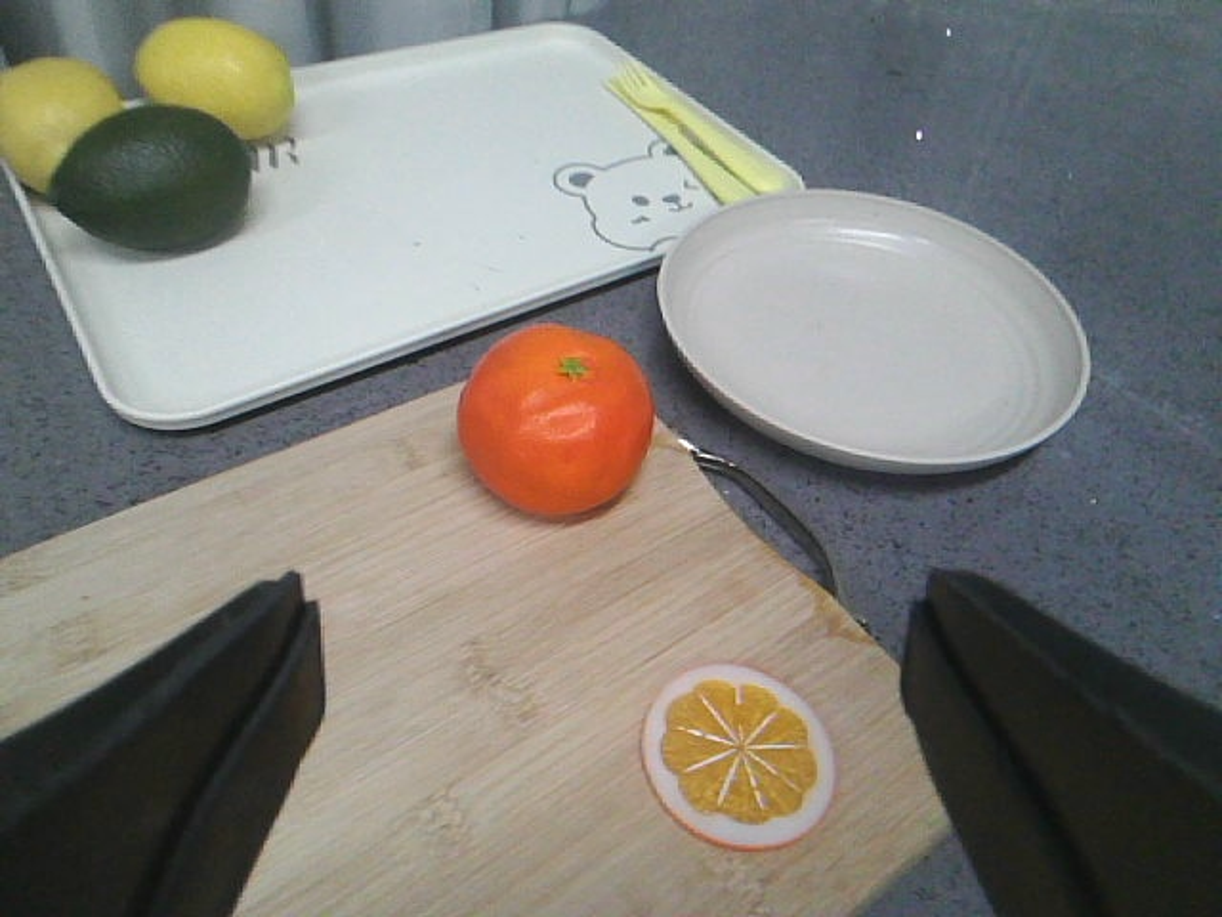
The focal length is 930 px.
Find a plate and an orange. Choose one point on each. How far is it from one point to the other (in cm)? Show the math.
Plate: pixel (863, 325), depth ≈ 46.6 cm
Orange: pixel (558, 402), depth ≈ 32.2 cm
Difference across the image ≈ 14.9 cm
Depth difference = 46.6 - 32.2 = 14.4 cm
Straight-line distance = sqrt(difference across the image^2 + depth difference^2) = sqrt(14.9^2 + 14.4^2) = 20.7 cm
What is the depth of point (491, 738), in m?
0.286
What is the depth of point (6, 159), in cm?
45.8
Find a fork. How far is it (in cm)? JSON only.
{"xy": [634, 85], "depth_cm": 61.0}
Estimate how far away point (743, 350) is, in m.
0.445
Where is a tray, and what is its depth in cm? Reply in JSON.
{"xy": [447, 191], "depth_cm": 51.9}
